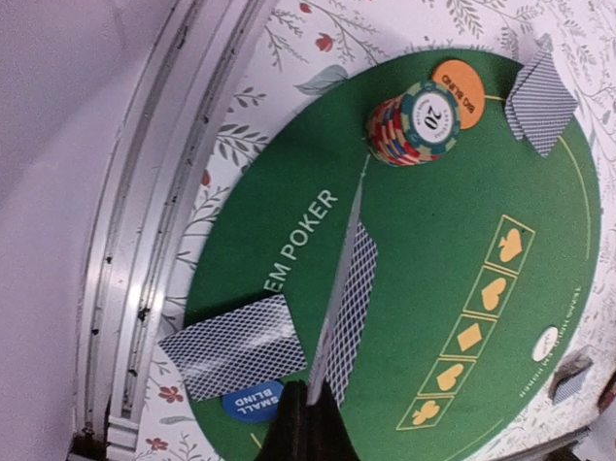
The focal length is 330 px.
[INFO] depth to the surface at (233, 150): 7.0 in
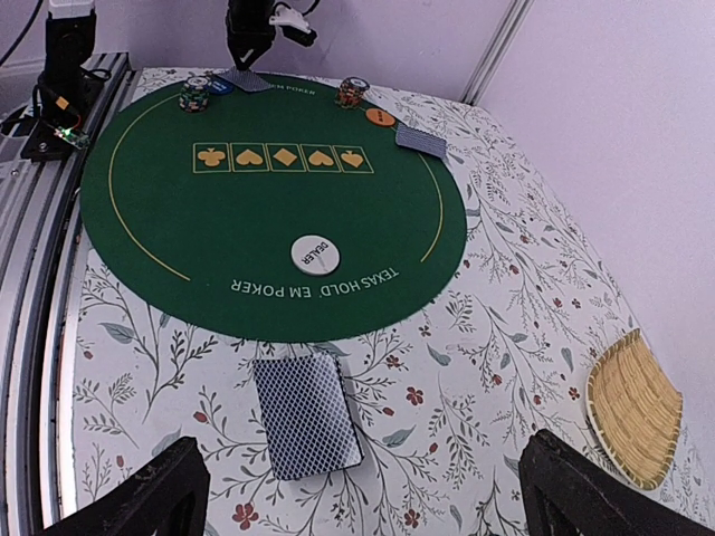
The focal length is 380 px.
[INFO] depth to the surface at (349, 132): 20.7 in
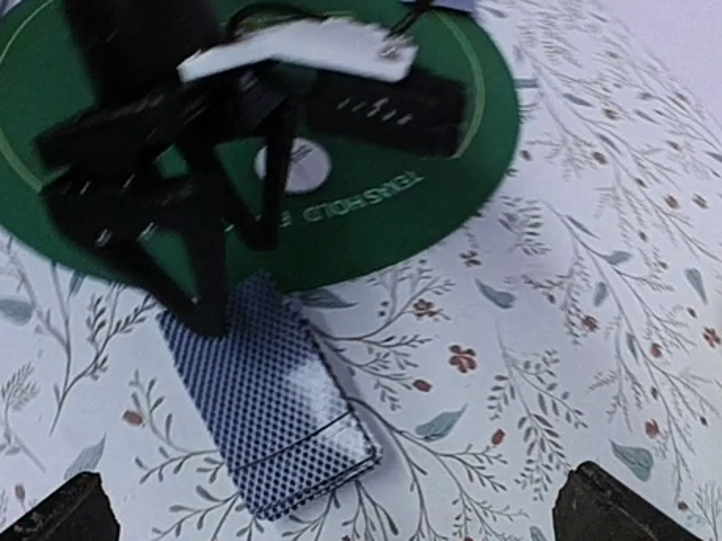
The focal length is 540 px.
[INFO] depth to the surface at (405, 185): 13.7 in
